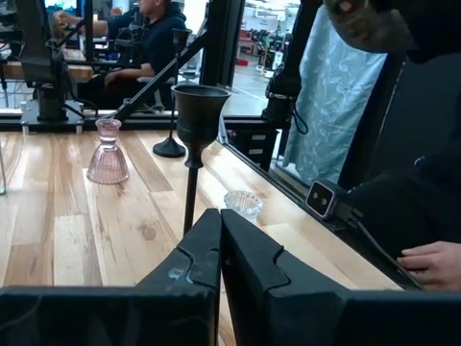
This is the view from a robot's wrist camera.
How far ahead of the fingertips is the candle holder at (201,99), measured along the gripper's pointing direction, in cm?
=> roughly 7.0 centimetres
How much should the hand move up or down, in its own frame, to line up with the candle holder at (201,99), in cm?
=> up: 3.8 centimetres
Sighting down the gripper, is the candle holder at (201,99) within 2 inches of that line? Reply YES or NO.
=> YES
